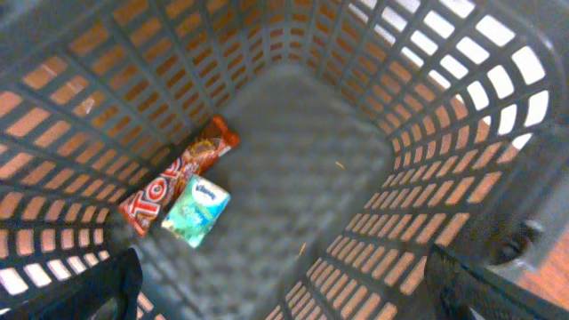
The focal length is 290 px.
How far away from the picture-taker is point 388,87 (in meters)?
0.336

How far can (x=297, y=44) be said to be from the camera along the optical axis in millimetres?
386

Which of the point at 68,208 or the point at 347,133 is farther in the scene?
the point at 347,133

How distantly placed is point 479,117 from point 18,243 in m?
0.416

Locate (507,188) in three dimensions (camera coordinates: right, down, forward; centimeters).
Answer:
(13.1, 1.6, 16.9)

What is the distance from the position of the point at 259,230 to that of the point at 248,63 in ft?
0.708

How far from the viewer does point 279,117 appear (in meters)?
0.407

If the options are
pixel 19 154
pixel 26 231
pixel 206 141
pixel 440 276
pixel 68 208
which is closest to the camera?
pixel 440 276

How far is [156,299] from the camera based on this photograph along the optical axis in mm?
343

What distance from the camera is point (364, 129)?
15.95 inches

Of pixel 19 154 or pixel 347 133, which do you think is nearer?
pixel 19 154

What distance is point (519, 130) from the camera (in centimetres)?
20.4

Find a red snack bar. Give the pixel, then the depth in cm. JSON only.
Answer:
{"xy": [178, 181], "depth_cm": 36.8}

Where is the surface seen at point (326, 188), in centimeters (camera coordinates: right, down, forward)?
(5.5, 3.6, 38.7)

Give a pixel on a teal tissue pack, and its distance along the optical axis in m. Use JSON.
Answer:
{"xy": [197, 211], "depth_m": 0.347}

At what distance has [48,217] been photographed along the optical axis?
0.896 ft

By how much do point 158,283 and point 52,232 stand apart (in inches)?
5.13

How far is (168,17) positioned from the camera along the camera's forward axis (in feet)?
0.770

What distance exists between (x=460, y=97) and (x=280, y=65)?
238 mm
